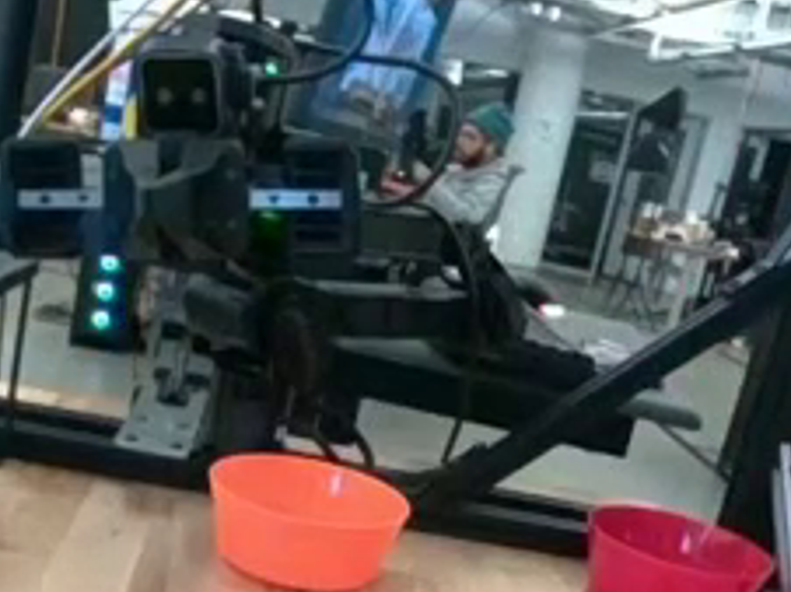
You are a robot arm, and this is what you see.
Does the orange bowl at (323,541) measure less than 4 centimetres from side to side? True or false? false
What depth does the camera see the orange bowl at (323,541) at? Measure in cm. It's about 59.4 centimetres away.
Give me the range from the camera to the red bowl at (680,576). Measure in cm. Looks like 65.8 centimetres.
